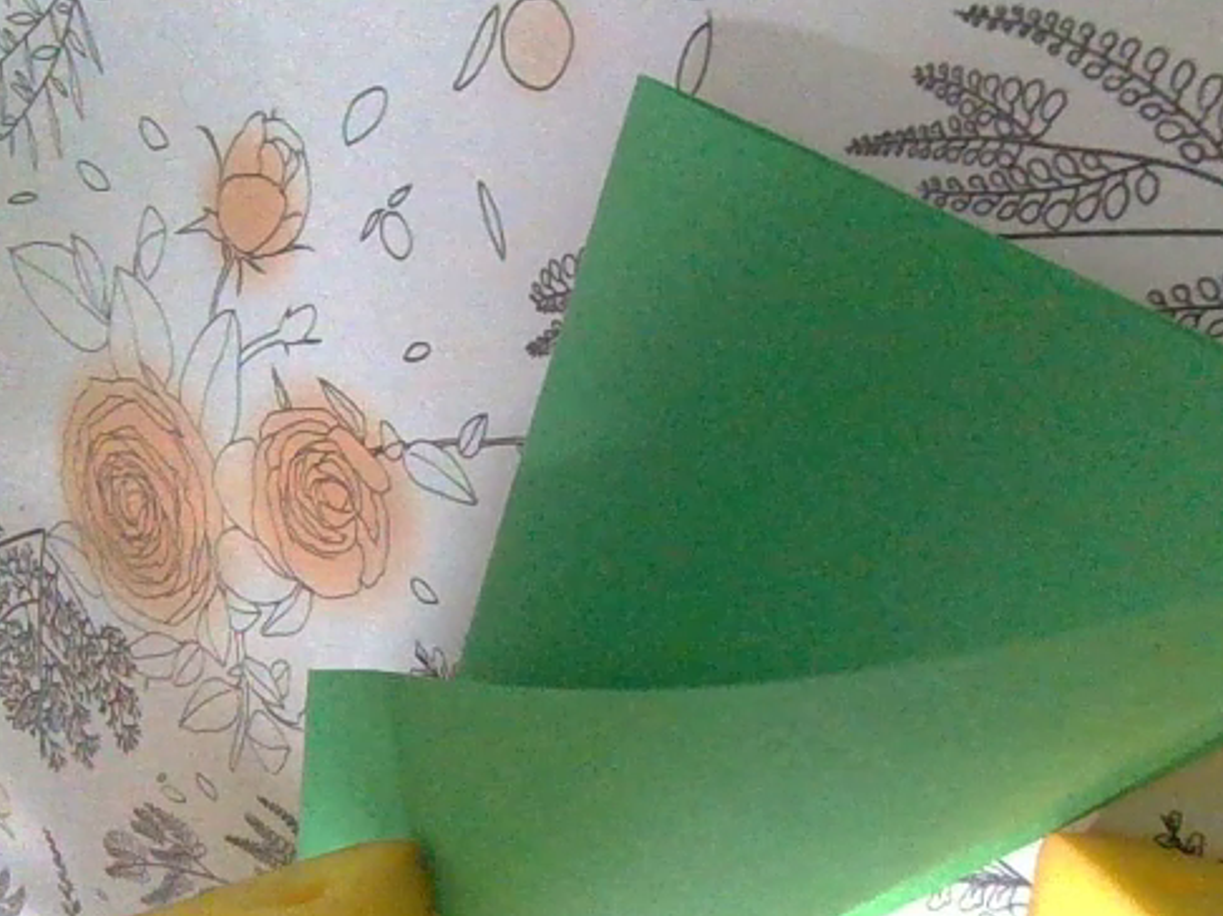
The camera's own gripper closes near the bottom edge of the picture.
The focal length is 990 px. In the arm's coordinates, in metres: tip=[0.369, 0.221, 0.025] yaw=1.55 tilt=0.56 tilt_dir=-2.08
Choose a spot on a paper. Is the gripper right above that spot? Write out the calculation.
Paper: at (919, 537)
Going straight down, the gripper lands at: (737, 884)
Gap right in the picture: about 0.015 m
Gap up in the picture: about 0.033 m
Picture right, in the arm's axes = (cos(yaw), sin(yaw)) = (cos(1.55), sin(1.55)) = (0.021, 1.000)
Picture up, in the arm's axes = (-sin(yaw), cos(yaw)) = (-1.000, 0.021)
Move = gap right * picture right + gap up * picture up = 0.015 * (0.021, 1.000) + 0.033 * (-1.000, 0.021) = (-0.033, 0.016) m
Target = tip + move = (0.369, 0.221) + (-0.033, 0.016) = (0.336, 0.237) m
Distance to move = sqrt((-0.033)^2 + 0.016^2) = 0.037 m
Lined up (within 0.02 m)? 0.037 >= 0.02, so no
